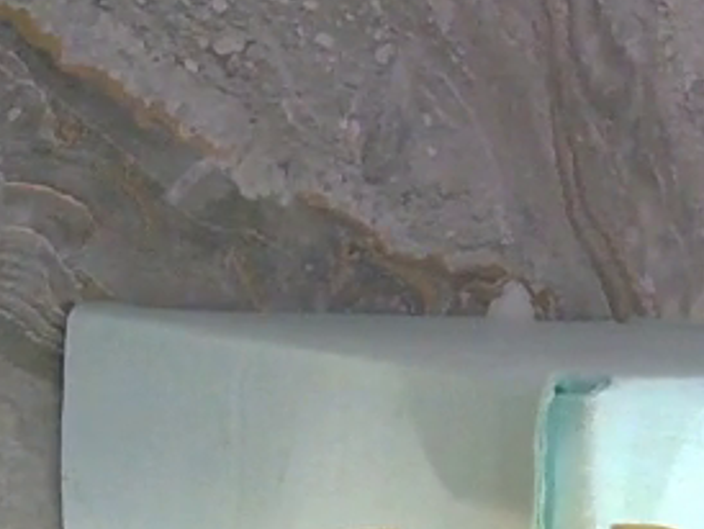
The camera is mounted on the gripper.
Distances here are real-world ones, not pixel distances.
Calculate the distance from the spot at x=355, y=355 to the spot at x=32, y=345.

7.3 cm.

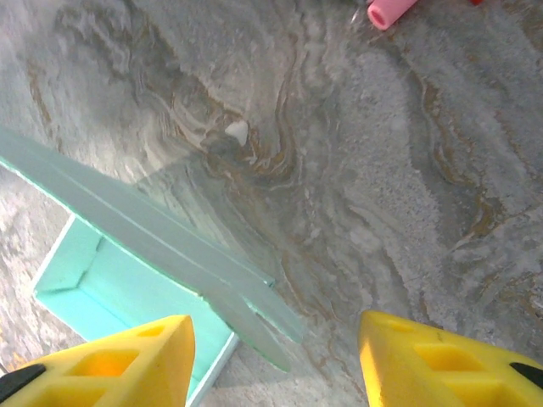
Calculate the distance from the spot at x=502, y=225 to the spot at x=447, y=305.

7.0 cm.

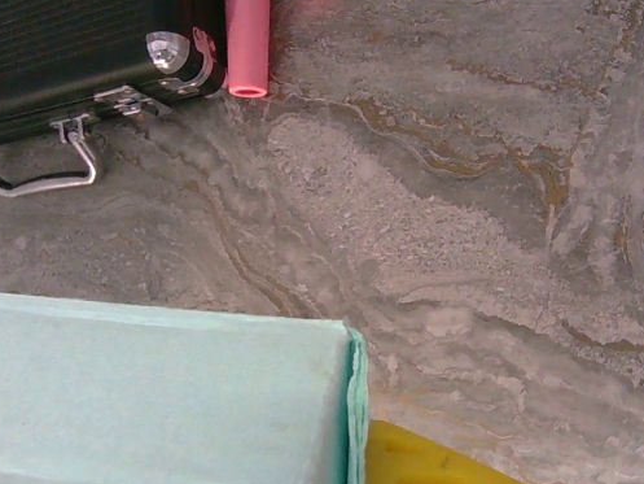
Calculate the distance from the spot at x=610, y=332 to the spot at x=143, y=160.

29.0 cm.

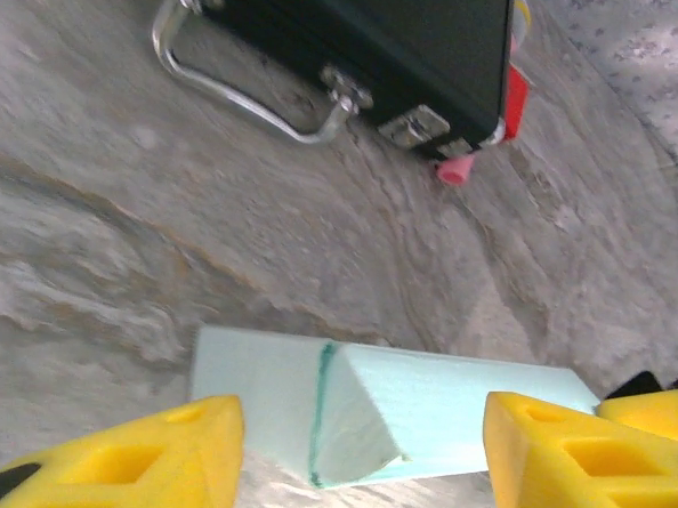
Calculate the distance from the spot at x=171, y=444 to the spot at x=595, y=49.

68.4 cm.

